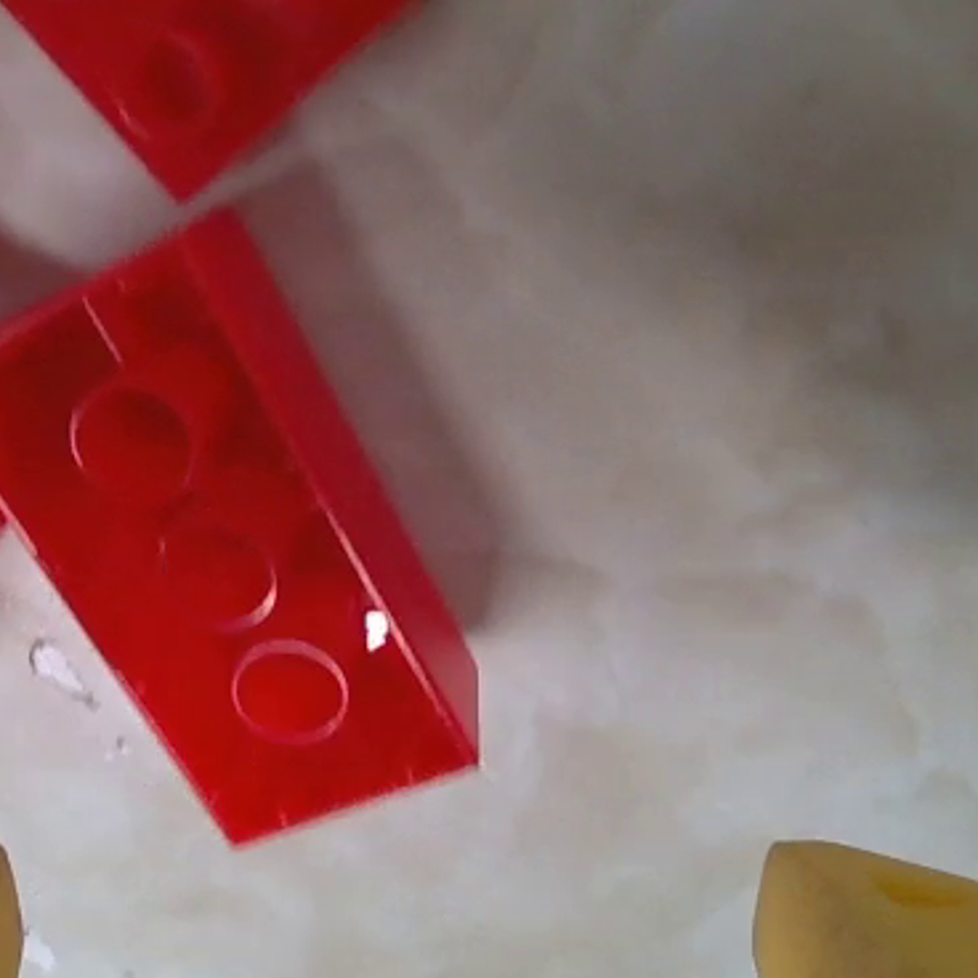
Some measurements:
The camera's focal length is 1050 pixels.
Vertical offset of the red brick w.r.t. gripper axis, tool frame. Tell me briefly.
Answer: A correction of 2.4cm up.
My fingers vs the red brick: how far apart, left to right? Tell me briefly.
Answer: It comes to 1.8cm to the left.
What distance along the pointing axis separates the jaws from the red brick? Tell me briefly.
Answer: About 2.6cm.
